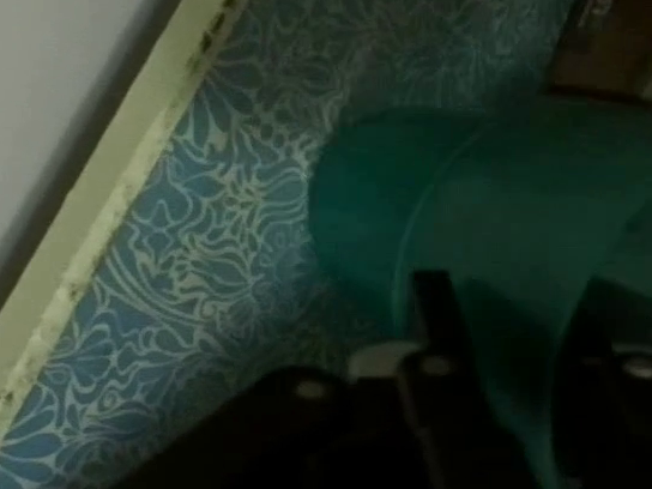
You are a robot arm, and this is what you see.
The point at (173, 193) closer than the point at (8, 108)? yes
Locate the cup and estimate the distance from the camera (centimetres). (539, 185), 16.7 centimetres
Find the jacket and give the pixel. No jacket in view, so I can't say.
